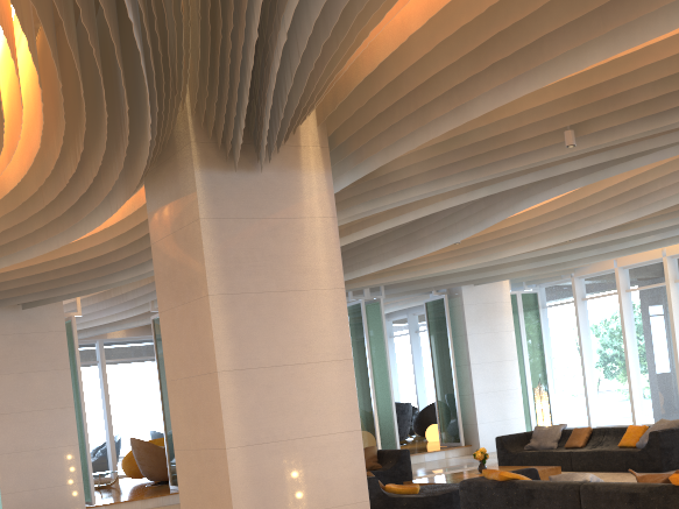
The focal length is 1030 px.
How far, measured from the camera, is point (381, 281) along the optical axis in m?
18.9

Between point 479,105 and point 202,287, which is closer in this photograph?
point 479,105

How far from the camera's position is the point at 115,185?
996 cm

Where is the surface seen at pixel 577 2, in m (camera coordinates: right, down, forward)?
(1.43, -1.51, 6.27)

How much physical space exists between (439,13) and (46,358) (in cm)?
1212

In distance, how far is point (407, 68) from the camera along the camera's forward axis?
7.54 metres

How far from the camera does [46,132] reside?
9.75 meters

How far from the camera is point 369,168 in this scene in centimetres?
931

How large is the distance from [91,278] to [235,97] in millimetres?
8546

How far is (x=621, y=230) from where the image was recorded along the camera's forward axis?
51.7 feet

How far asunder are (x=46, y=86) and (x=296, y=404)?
351cm

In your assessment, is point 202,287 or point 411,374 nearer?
point 202,287

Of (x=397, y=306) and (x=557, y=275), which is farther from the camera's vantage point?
(x=397, y=306)

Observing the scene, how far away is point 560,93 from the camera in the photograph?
28.4 ft

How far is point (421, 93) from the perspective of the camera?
7.92 m

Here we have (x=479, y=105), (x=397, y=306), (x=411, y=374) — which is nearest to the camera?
(x=479, y=105)

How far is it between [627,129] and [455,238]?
19.0 ft

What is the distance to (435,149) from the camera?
33.0 ft

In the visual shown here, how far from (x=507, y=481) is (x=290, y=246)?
9.71 ft

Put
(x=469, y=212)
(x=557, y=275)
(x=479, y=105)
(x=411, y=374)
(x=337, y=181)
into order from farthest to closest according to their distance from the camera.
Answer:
(x=411, y=374) → (x=557, y=275) → (x=469, y=212) → (x=337, y=181) → (x=479, y=105)

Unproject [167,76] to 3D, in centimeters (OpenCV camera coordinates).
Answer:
(-118, -122, 757)

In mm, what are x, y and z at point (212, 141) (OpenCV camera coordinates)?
(-1021, -910, 8817)

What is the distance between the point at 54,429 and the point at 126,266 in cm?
425
